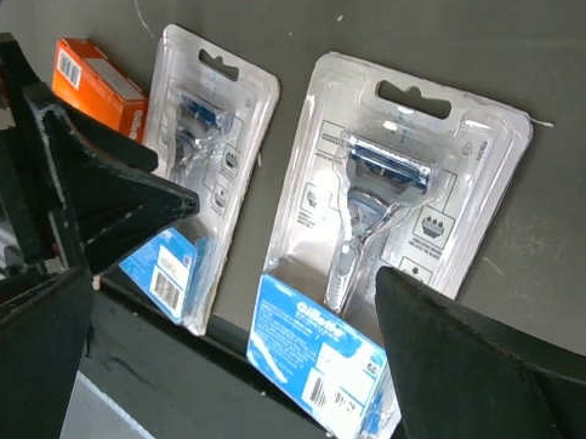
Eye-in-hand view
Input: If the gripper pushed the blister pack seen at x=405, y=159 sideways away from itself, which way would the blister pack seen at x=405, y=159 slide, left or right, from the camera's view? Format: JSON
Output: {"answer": "right"}
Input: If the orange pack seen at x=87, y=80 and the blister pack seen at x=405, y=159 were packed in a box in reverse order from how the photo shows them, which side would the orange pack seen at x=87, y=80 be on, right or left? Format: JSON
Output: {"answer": "right"}
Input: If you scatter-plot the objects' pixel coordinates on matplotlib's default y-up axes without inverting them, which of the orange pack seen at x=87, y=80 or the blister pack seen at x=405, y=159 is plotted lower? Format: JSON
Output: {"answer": "the orange pack"}
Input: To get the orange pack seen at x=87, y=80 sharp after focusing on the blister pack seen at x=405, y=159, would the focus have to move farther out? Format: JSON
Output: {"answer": "yes"}
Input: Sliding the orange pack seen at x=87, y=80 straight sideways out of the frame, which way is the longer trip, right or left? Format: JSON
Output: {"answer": "right"}
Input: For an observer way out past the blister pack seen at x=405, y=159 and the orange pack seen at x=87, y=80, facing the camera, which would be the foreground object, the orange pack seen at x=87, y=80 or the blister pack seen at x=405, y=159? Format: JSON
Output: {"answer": "the orange pack"}
